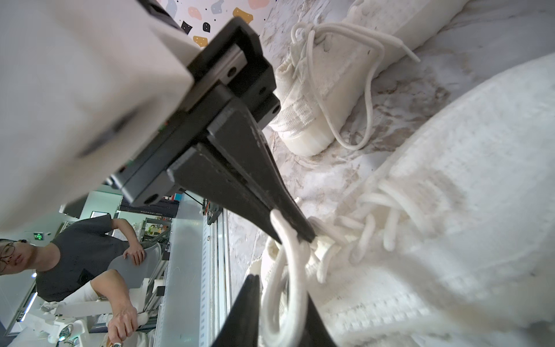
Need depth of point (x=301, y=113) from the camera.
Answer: 18.4 centimetres
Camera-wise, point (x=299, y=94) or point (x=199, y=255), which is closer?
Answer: Point (x=299, y=94)
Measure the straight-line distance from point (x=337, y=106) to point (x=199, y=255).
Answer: 45.2 centimetres
